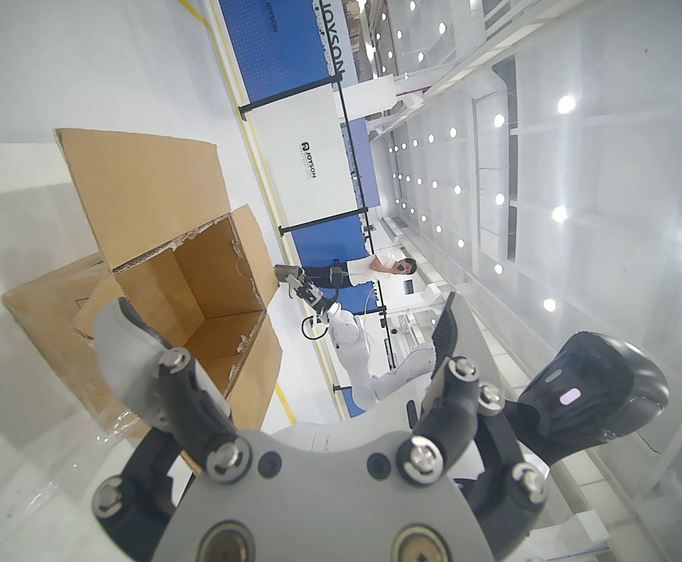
Q1. Report the depth value at the white panel seen at (315, 164). Tell me briefly.
A1. 2863 mm.

Q2. Report the depth value at the spot at pixel (74, 261). Tell me briefly.
A2. 335 mm.

Q3. Report the depth value at the blue board seen at (276, 47). Tell me briefly.
A3. 2402 mm.

Q4. Report the depth value at the spot at pixel (290, 31). Tell me briefly.
A4. 2334 mm.

Q5. Report the depth value at the spot at pixel (58, 174). Tell me briefly.
A5. 325 mm.

Q6. Report the depth value at the spot at pixel (129, 291). Tell me briefly.
A6. 406 mm.

Q7. what is distance of the spot at pixel (68, 295) to the camera
Tell me briefly.
A7. Roughly 235 mm.

